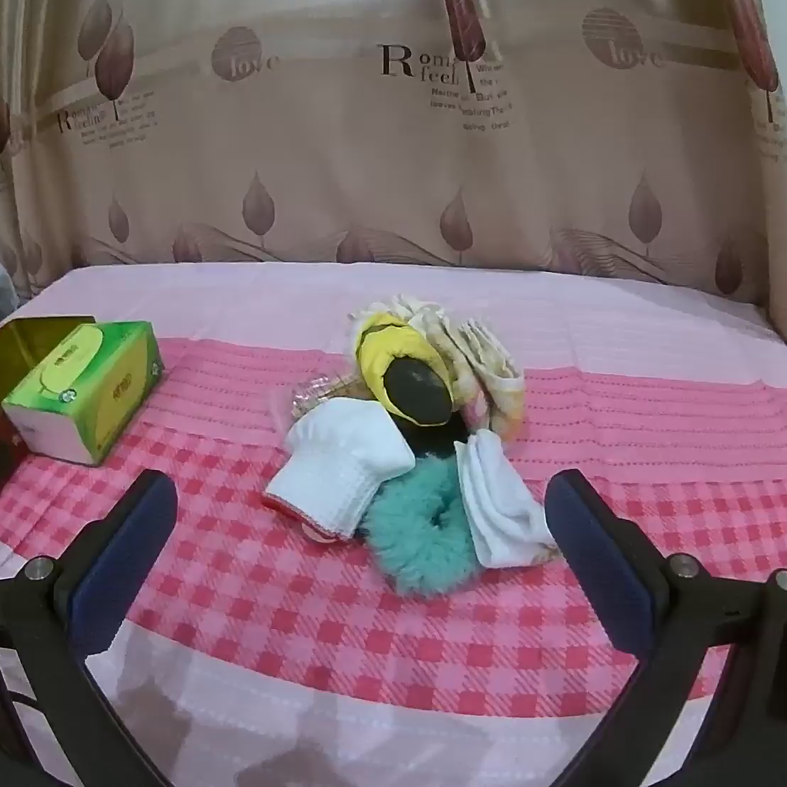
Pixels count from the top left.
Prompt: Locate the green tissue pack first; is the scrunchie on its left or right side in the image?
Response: Right

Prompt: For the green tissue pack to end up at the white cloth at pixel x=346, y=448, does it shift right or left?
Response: Right

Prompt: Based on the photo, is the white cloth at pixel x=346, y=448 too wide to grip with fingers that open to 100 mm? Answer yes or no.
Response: No

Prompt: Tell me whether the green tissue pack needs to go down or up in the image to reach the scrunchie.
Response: Down

